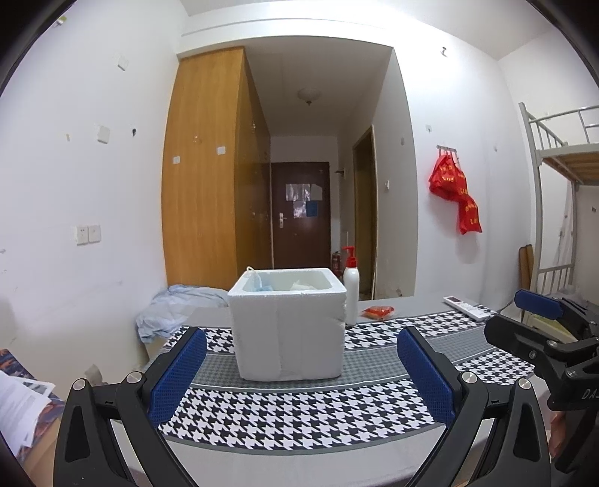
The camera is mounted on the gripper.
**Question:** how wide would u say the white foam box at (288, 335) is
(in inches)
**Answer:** 6.7

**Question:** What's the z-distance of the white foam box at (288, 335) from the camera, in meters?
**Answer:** 0.336

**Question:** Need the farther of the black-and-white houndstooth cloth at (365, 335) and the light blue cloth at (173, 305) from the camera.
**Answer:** light blue cloth

